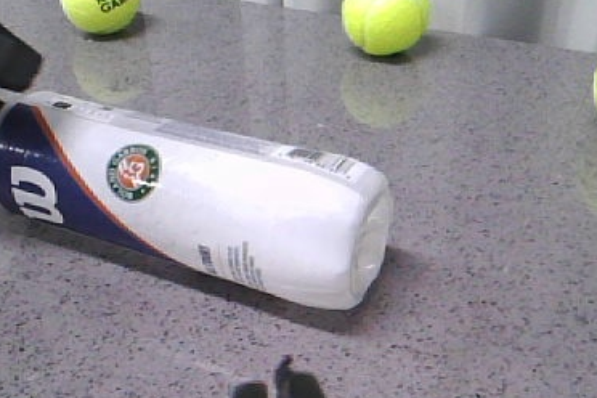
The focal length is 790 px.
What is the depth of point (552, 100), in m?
0.571
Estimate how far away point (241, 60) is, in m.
0.647
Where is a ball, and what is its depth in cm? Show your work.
Pixel: (387, 7)
Edge pixels: (342, 12), (429, 12)
Span in pixels = 429 - 342 = 87 px
Real span: about 6.7 cm
Depth = focal length * real span / span in pixels = 790 * 6.7 / 87 = 60.8 cm
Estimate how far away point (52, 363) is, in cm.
36.7
